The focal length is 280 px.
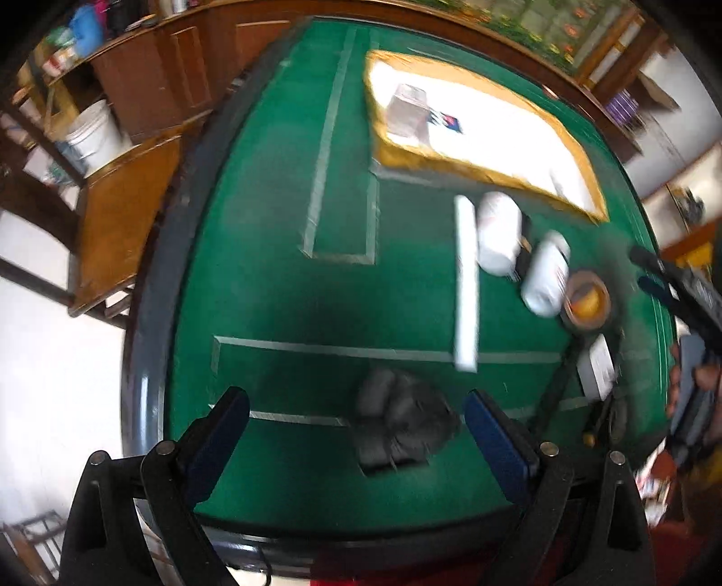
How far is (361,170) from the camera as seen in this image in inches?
8.56

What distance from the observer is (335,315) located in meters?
0.181

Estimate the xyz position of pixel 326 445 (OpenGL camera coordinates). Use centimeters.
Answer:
(-1.9, -8.5, -15.8)

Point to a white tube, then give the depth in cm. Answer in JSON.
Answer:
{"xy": [468, 280], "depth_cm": 18.8}

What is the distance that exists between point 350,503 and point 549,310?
0.206 m

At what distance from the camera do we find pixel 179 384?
152 millimetres

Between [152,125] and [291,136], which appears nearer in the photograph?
[291,136]

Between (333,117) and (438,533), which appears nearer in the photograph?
(438,533)

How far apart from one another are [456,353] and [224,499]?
187 millimetres

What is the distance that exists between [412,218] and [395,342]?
10.2cm

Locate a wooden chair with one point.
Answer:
(121, 225)

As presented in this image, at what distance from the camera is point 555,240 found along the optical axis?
0.658 ft

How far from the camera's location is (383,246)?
7.88 inches

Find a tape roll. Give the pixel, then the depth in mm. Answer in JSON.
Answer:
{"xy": [586, 300], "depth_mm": 183}

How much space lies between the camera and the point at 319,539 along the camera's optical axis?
0.453 feet

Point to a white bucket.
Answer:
(94,130)

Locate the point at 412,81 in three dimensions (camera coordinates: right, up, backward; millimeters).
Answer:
(69, 283, -251)

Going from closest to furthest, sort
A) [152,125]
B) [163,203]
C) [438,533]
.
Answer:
[438,533]
[163,203]
[152,125]

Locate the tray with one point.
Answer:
(581, 166)

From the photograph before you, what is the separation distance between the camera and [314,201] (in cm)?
20.2

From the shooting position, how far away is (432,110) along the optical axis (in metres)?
0.202

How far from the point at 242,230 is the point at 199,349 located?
0.091 meters
